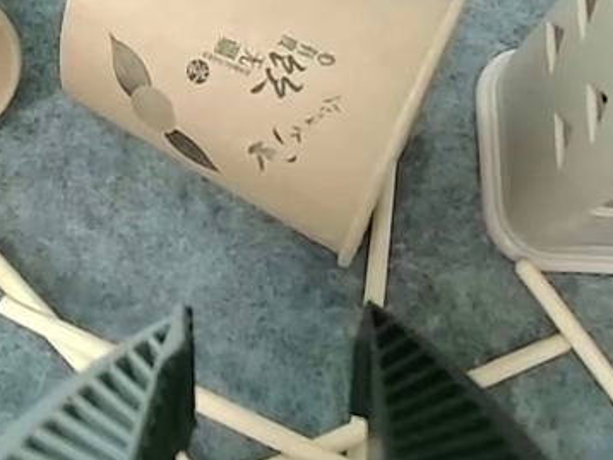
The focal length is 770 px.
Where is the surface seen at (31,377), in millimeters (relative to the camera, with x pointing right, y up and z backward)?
(-71, -38, -198)

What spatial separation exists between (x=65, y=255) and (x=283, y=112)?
8.0 cm

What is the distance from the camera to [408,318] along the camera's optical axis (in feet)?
0.710

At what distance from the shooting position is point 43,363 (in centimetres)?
20.0

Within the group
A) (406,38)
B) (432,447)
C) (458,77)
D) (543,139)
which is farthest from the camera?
(458,77)

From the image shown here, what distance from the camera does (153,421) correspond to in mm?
103

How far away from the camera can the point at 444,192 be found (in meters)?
0.228

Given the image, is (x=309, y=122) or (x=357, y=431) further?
(x=357, y=431)

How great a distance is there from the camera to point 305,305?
0.213 metres

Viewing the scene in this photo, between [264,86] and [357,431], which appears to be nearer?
[264,86]

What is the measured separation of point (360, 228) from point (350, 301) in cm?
4.8

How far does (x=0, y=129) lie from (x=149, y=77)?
65mm

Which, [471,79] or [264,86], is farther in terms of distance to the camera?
[471,79]

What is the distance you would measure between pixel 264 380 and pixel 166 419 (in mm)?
97

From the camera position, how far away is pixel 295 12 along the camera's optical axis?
0.551 feet

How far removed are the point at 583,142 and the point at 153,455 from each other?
0.412 feet

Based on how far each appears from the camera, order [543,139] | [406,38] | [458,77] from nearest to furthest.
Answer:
[406,38]
[543,139]
[458,77]

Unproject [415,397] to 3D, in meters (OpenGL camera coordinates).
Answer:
(0.015, -0.023, -0.105)

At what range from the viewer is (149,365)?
0.375 ft

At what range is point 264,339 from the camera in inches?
8.24

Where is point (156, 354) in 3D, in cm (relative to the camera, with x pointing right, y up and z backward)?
(-2.3, -1.9, -11.6)

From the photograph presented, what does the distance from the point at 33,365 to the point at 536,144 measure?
5.64 inches

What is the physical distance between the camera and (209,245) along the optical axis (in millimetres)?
214
